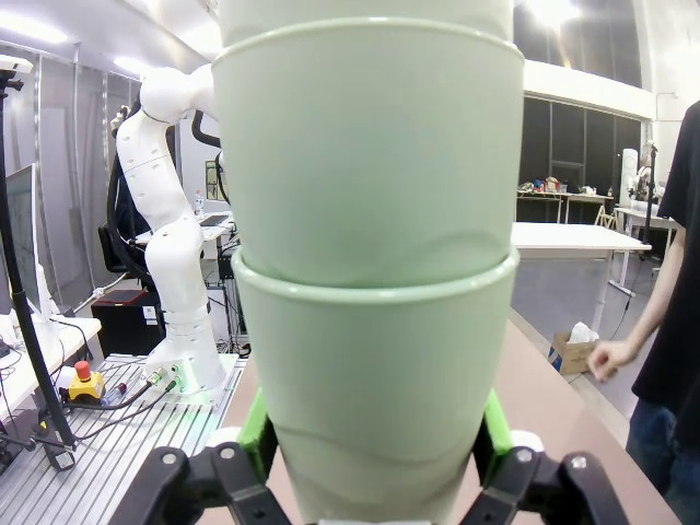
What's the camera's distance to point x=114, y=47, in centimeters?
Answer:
The depth is 287.9 centimeters.
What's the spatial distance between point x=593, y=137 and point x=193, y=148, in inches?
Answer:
They're about 258.1 inches apart.
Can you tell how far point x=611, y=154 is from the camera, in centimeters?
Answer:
579.7 centimeters.
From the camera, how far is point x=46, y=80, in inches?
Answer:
About 93.1 inches.
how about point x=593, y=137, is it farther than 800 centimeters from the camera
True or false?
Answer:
False
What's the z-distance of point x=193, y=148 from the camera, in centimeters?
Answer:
466.9 centimeters.
